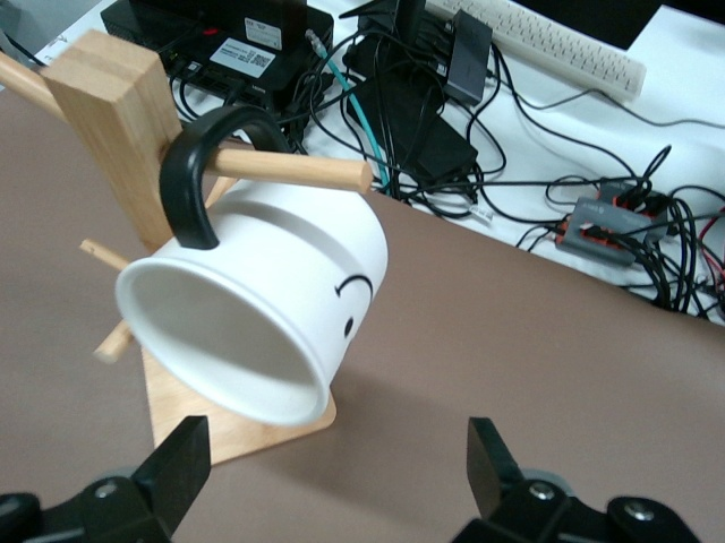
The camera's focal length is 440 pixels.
<question>How far off is the post at x=113, y=126 from whoever took this picture?
A. 27.5 cm B. 13.4 cm</question>
<answer>B. 13.4 cm</answer>
<question>Say whether the power strip at x=453, y=67 sits closer to the lens than the spot at pixel x=180, y=367 does.
A. No B. Yes</question>
<answer>A. No</answer>
<question>Given the spot at pixel x=103, y=416 and the spot at pixel x=180, y=104, return the one closer to the camera.
A. the spot at pixel x=180, y=104 B. the spot at pixel x=103, y=416</question>
<answer>B. the spot at pixel x=103, y=416</answer>
<question>What's the z-distance of the spot at pixel x=535, y=458 from the camera?
A. 71.4 cm B. 42.7 cm C. 15.3 cm D. 25.6 cm</question>
<answer>B. 42.7 cm</answer>
<question>Depth check: which is nearer the camera, the spot at pixel x=27, y=358 or the spot at pixel x=702, y=186?
A. the spot at pixel x=702, y=186 B. the spot at pixel x=27, y=358</question>
<answer>B. the spot at pixel x=27, y=358</answer>
